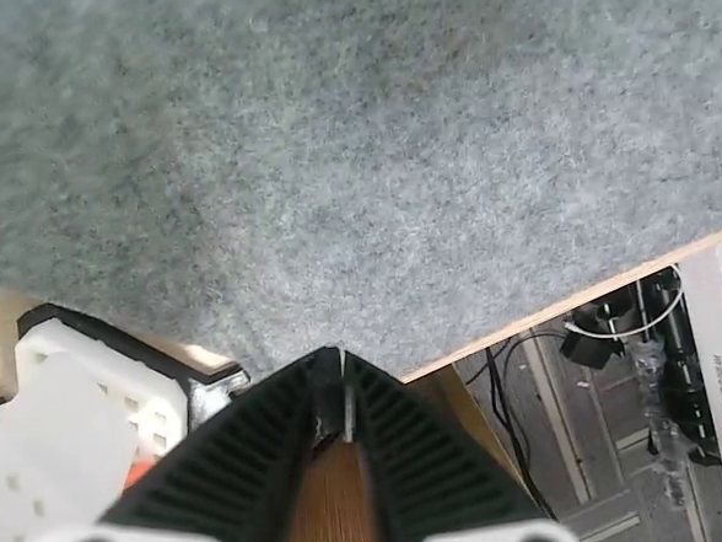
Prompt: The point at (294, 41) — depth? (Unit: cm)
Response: That's 17.5 cm.

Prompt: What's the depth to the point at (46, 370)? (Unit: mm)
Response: Around 174 mm.

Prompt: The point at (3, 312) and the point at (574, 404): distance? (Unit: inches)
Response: It comes to 51.0 in.

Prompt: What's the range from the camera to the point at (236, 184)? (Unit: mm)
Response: It's roughly 187 mm from the lens.

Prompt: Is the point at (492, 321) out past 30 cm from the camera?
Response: nope

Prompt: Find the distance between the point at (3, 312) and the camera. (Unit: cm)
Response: I'd say 19.6 cm.

